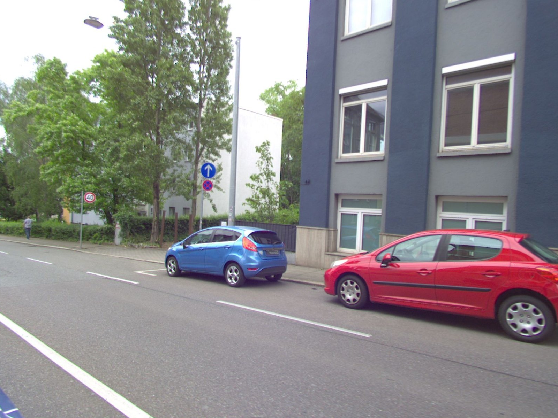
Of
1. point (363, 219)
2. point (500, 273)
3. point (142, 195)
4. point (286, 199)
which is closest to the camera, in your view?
point (500, 273)

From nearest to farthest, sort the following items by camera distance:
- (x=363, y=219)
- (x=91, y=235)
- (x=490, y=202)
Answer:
(x=490, y=202) → (x=363, y=219) → (x=91, y=235)

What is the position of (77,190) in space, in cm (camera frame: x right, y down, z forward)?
(-1327, -121, 2214)

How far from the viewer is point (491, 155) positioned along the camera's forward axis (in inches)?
339

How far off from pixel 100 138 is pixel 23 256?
1174 centimetres

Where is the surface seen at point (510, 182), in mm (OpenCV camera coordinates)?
(5345, -594, 8399)

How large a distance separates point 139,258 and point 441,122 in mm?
13262

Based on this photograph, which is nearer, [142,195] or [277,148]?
[142,195]

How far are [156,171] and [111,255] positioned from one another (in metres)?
4.96

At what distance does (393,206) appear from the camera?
9.87m

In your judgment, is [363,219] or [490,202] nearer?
[490,202]

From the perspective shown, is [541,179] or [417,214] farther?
[417,214]

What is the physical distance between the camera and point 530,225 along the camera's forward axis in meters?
8.05

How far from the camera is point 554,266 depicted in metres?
4.70

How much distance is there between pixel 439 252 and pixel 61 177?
24410 mm

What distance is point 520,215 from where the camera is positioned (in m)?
8.21

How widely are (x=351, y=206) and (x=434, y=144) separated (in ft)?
9.92

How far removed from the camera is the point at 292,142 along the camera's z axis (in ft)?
146

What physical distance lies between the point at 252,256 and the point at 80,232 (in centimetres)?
1982

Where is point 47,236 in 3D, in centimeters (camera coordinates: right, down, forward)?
(-1855, 212, 2682)

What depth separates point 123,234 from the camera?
20.1m

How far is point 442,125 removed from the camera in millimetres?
9410

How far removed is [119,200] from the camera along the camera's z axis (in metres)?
24.4
